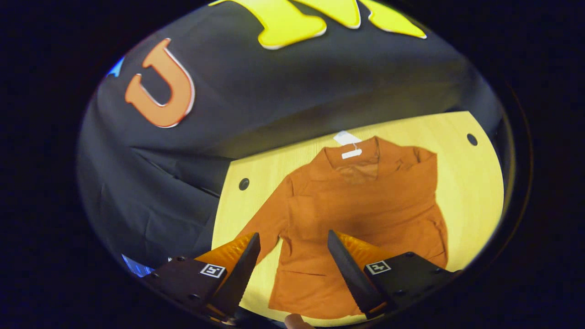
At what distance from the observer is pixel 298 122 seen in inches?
15.33

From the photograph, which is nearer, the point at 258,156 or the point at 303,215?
the point at 303,215

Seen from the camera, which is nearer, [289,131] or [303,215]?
[303,215]

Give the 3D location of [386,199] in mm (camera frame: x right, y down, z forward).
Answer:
(208, 81, 276)

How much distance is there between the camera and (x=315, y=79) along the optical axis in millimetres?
248

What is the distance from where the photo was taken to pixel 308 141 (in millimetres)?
513

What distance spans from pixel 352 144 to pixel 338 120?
0.299ft

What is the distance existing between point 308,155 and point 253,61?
35.5 cm

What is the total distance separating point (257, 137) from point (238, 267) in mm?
431

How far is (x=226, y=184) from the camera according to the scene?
609 mm

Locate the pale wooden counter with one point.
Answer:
(462,183)

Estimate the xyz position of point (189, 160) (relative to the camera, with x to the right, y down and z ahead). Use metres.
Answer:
(-0.485, -0.042, 0.563)

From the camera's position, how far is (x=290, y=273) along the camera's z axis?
0.894 ft

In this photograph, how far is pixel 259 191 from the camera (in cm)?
49.6

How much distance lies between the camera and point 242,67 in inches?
8.33

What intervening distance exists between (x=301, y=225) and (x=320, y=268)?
0.136 meters

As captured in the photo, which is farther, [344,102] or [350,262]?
[344,102]

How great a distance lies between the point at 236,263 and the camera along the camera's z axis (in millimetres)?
76
